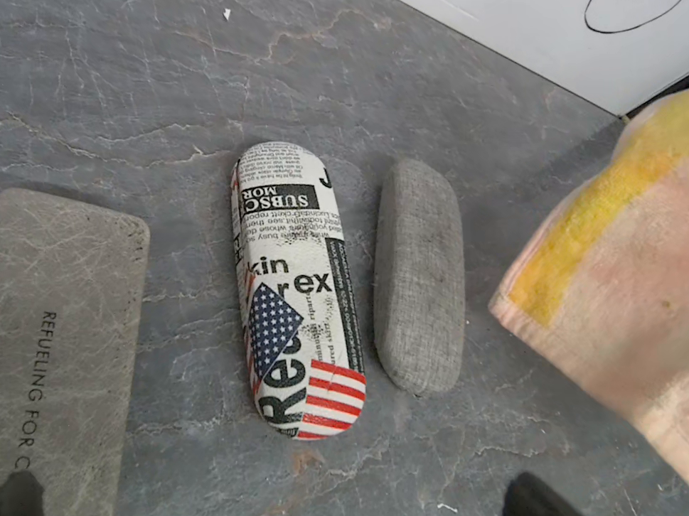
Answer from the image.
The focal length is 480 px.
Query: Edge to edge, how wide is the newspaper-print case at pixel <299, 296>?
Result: about 0.062 m
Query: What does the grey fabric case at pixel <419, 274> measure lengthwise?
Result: about 0.156 m
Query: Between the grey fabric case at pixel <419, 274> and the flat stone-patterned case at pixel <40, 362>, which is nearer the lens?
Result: the flat stone-patterned case
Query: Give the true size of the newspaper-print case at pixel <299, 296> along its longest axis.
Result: about 0.157 m
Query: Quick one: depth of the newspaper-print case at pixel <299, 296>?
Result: about 0.251 m
